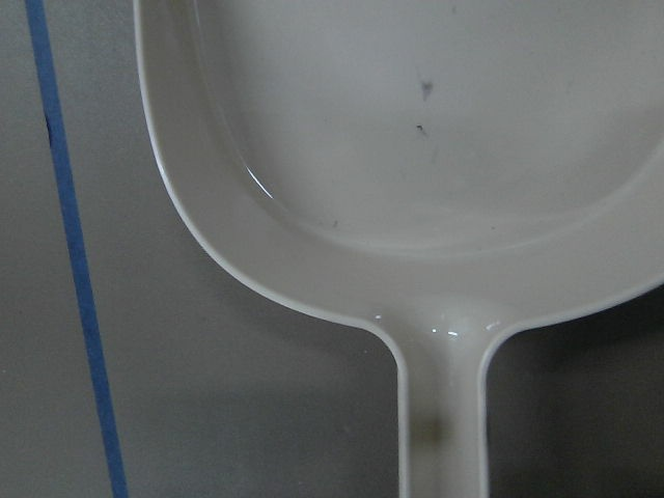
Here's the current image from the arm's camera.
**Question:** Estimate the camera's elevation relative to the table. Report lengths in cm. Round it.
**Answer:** 22

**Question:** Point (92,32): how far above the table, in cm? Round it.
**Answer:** 0

